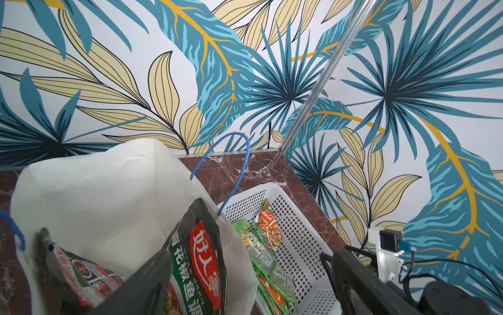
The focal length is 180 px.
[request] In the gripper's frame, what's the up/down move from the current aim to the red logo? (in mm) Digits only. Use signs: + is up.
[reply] -152
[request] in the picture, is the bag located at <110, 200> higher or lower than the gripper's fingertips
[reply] higher
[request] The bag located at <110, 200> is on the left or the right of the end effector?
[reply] left
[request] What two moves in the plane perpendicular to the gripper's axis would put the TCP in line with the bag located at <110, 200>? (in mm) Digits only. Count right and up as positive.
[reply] [-273, -138]
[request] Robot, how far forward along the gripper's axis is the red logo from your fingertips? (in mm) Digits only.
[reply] 96
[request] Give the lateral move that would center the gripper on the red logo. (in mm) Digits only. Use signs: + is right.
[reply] -65
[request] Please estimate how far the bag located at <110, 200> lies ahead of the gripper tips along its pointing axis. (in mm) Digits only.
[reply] 207
